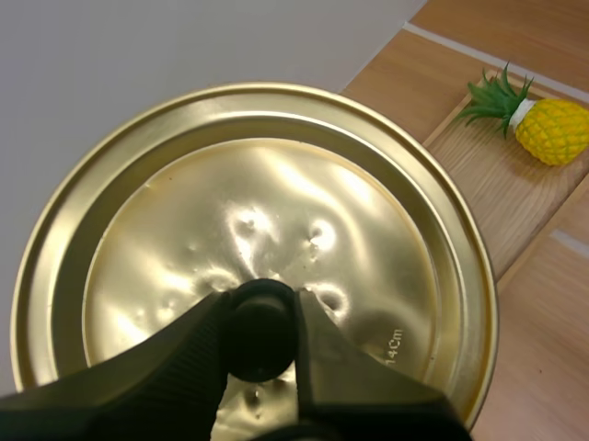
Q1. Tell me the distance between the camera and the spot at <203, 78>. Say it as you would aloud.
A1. Thirty-two centimetres

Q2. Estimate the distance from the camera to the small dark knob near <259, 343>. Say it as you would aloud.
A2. Eleven centimetres

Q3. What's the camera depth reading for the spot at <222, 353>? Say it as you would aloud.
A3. Eleven centimetres

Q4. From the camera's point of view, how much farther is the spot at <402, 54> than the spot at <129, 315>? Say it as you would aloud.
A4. Thirty-three centimetres

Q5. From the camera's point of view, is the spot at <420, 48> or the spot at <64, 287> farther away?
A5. The spot at <420, 48>

